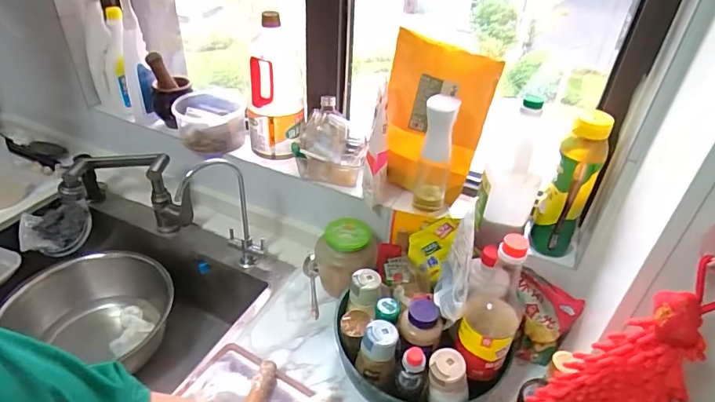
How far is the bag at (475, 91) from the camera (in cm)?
80.2
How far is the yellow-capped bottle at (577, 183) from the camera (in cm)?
71.7
